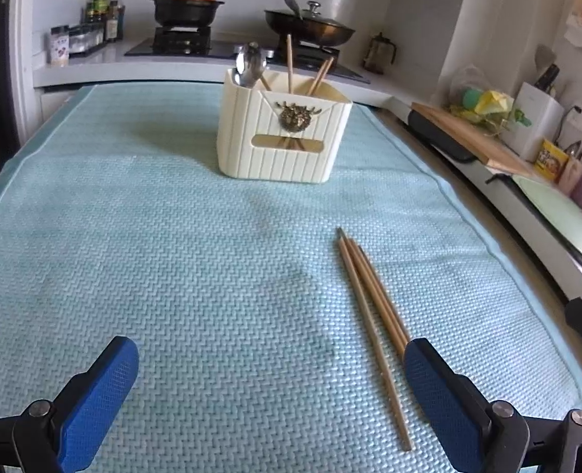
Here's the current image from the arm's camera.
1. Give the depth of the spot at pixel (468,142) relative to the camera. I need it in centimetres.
About 61.4 cm
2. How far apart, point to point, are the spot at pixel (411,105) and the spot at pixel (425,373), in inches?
About 35.4 in
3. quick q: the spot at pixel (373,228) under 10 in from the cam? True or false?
False
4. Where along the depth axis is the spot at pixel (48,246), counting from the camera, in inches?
About 10.1 in
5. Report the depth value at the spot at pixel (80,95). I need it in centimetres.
About 58.0 cm
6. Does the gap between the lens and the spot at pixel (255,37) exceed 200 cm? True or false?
False
